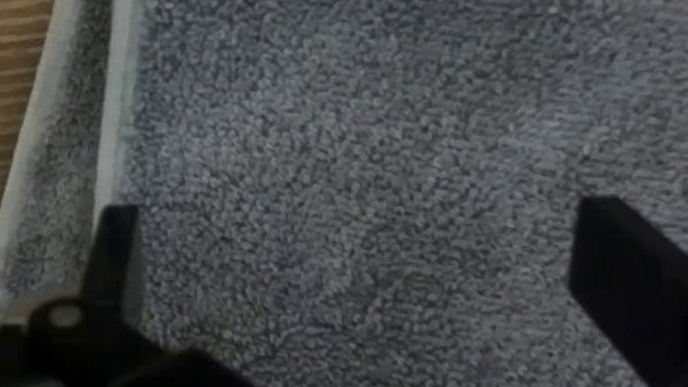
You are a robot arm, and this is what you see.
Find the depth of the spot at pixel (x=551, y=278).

0.259 meters, roughly.

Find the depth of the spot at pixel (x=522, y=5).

0.230 meters, roughly.

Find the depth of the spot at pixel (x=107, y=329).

0.108 meters, roughly.

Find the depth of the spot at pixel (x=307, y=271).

0.246 meters, roughly.

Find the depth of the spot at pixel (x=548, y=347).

0.265 meters, roughly.

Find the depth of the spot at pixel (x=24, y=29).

0.214 meters, roughly.

